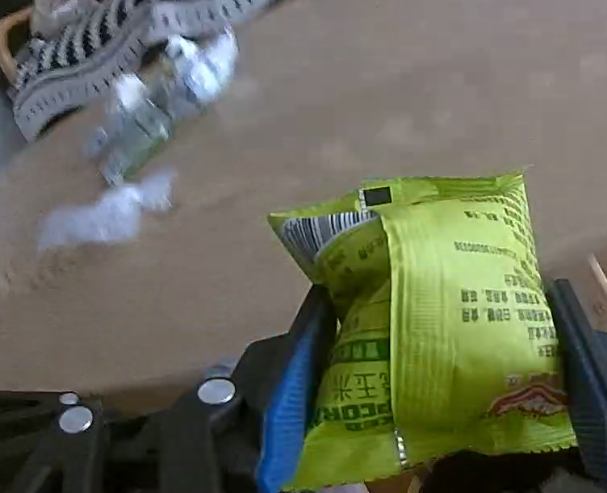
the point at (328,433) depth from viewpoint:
0.09 m
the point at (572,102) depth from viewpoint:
0.30 m
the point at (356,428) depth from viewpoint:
0.09 m
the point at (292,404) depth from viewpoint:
0.08 m
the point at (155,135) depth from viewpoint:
0.54 m
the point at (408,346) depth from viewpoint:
0.09 m
